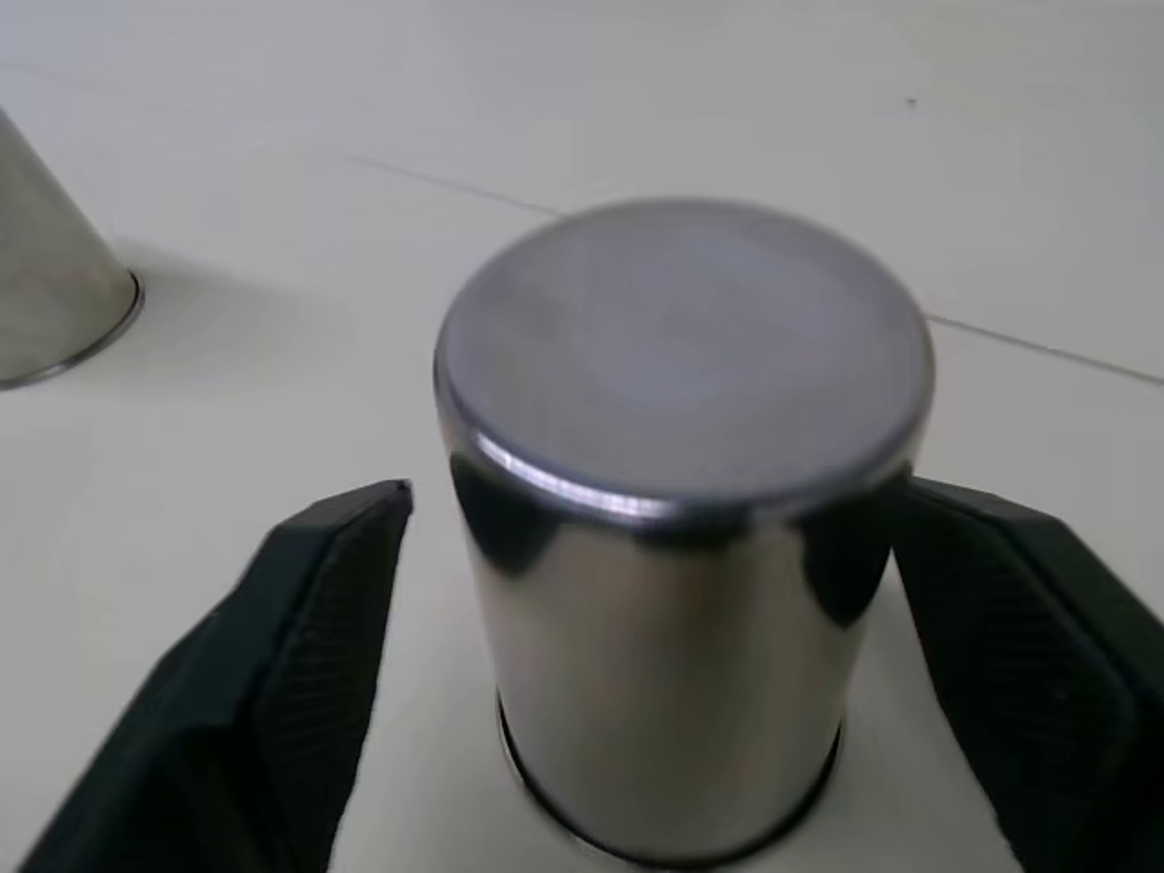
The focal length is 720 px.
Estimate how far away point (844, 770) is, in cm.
10.7
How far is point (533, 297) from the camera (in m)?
0.09
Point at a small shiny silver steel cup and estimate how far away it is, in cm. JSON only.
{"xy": [684, 386], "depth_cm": 7.5}
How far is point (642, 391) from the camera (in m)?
0.07
